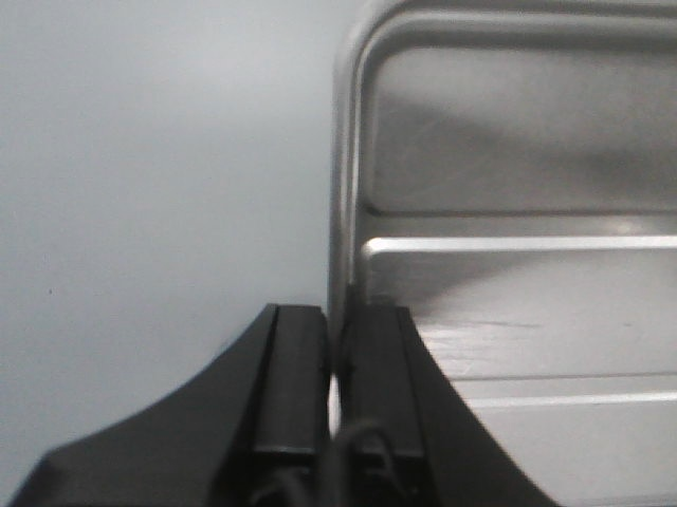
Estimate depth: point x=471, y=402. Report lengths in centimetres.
16.2 cm

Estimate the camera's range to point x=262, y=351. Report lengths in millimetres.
86 mm

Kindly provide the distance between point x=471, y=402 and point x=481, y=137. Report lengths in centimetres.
8.4 cm

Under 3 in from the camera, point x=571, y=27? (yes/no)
no

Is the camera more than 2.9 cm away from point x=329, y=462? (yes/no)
yes

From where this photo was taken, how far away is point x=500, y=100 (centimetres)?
12.4 cm

